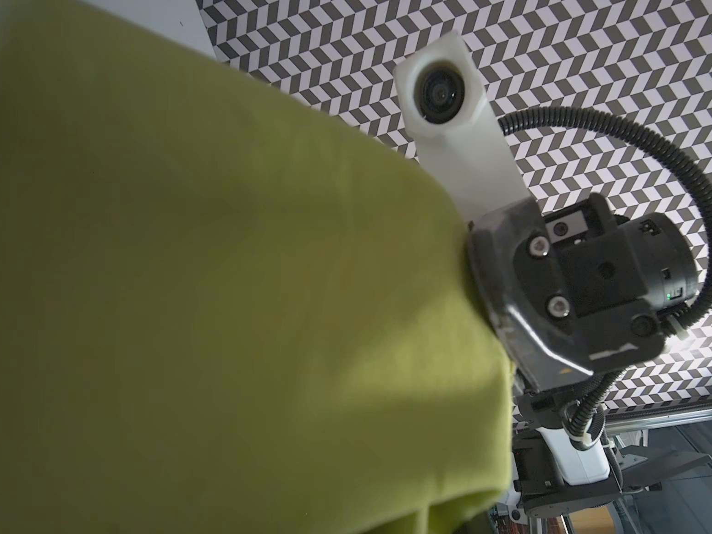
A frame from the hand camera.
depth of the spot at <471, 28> 0.49 metres
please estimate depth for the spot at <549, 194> 0.53 metres
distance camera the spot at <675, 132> 0.45 metres
